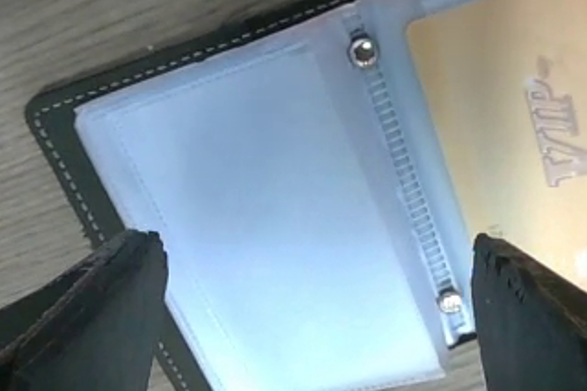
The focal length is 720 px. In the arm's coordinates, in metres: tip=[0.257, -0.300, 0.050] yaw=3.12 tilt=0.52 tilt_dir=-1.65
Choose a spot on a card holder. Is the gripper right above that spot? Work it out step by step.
Card holder: at (307, 153)
Where the gripper would land: (312, 199)
Offset right in the picture ≈ -0.001 m
Offset up in the picture ≈ 0.012 m
Picture right, in the arm's axes = (cos(yaw), sin(yaw)) = (cos(3.12), sin(3.12)) = (-1.000, 0.022)
Picture up, in the arm's axes = (-sin(yaw), cos(yaw)) = (-0.022, -1.000)
Move = offset right × picture right + offset up × picture up = -0.001 × (-1.000, 0.022) + 0.012 × (-0.022, -1.000) = (0.001, -0.012) m
Goal = tip + move = (0.257, -0.300) + (0.001, -0.012) = (0.258, -0.312) m
Length of the move = √(0.001² + (-0.012)²) = 0.012 m
Lined up (within 0.02 m)? 0.012 < 0.02, so yes
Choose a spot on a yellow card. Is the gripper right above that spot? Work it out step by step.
Yellow card: at (543, 74)
Where the gripper would land: (312, 199)
Offset right in the picture ≈ 0.052 m
Offset up in the picture ≈ 0.031 m
Picture right, in the arm's axes = (cos(yaw), sin(yaw)) = (cos(3.12), sin(3.12)) = (-1.000, 0.022)
Picture up, in the arm's axes = (-sin(yaw), cos(yaw)) = (-0.022, -1.000)
Move = offset right × picture right + offset up × picture up = 0.052 × (-1.000, 0.022) + 0.031 × (-0.022, -1.000) = (-0.053, -0.030) m
Goal = tip + move = (0.257, -0.300) + (-0.053, -0.030) = (0.204, -0.330) m
Length of the move = √((-0.053)² + (-0.030)²) = 0.061 m
Lined up (within 0.02 m)? 0.061 ≥ 0.02, so no
